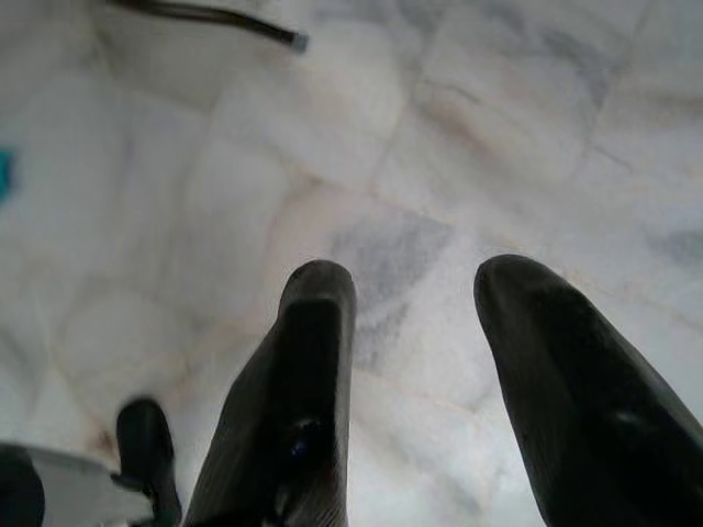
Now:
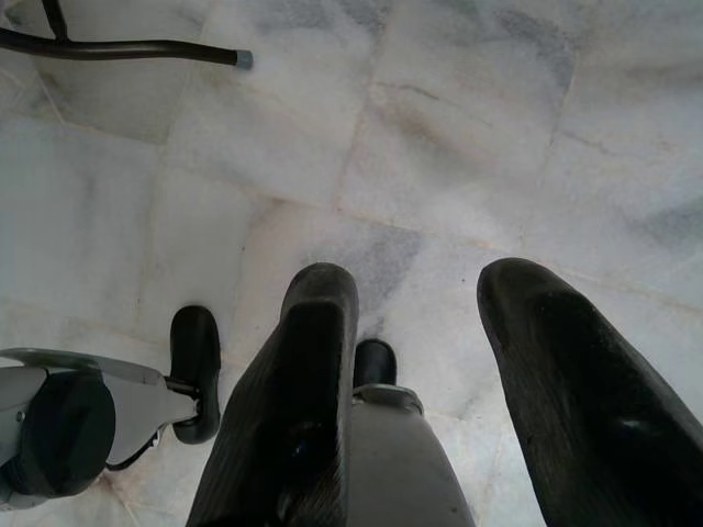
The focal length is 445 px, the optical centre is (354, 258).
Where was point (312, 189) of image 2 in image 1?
[351, 172]
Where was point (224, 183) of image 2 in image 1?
[265, 157]
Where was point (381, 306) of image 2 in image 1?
[407, 293]
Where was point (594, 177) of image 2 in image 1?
[620, 192]
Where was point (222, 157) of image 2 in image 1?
[266, 131]
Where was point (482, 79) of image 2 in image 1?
[523, 89]
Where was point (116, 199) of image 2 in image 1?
[155, 159]
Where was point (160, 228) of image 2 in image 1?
[196, 193]
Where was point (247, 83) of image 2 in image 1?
[299, 65]
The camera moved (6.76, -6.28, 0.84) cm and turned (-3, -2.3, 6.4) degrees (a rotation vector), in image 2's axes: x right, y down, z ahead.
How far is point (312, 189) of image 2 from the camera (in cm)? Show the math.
In image 1: (351, 172)
Lens distortion: small
With the camera's turn undone = (351, 172) rotated by (3, 2.3, -6.4) degrees = (358, 147)
Disparity in x = 358 − 312 = 46 px
Pixels from centre = 358 − 354 = 4 px
Depth = (focal length × move right − pixels from centre × move ahead) ÷ disparity = (445 × 6.76 − 4 × 0.84) ÷ 46 = (3008.2 − 3.36) ÷ 46 = 3004.84 ÷ 46 = 65.3 cm
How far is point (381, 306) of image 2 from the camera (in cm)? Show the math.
In image 1: (407, 293)
Lens distortion: small
With the camera's turn undone = (407, 293) rotated by (3, 2.3, -6.4) degrees = (427, 263)
Disparity in x = 427 − 381 = 46 px
Pixels from centre = 427 − 354 = 73 px
Depth = (focal length × move right − pixels from centre × move ahead) ÷ disparity = (445 × 6.76 − 73 × 0.84) ÷ 46 = (3008.2 − 61.32) ÷ 46 = 2946.88 ÷ 46 = 64.1 cm
